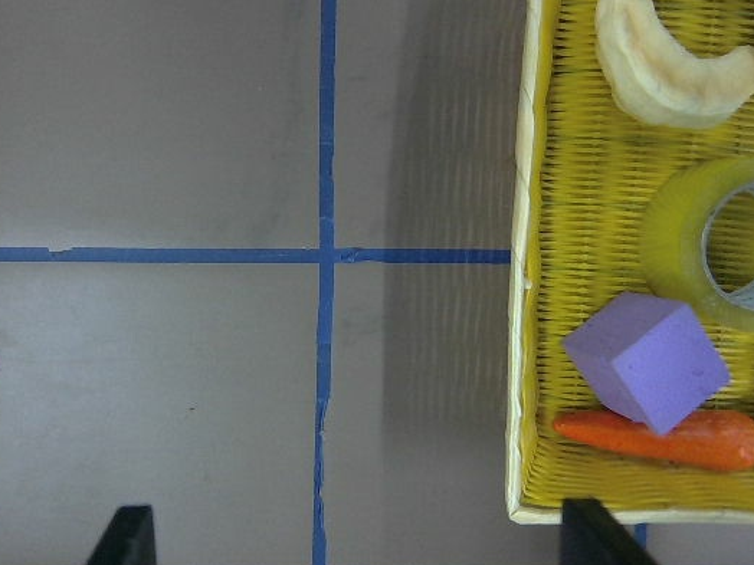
what's the in-plane offset to the tape from the tool tip's line
Measure in centimetres. Use a full sentence.

For the TCP to aim directly at the tape, the required in-plane correction is 22.4cm to the right and 7.5cm up.

In the direction the gripper is pointing, how far off is the tape in centimetres? Use a full sentence.

The along-axis distance from the fingertips to the tape works out to 26.6cm.

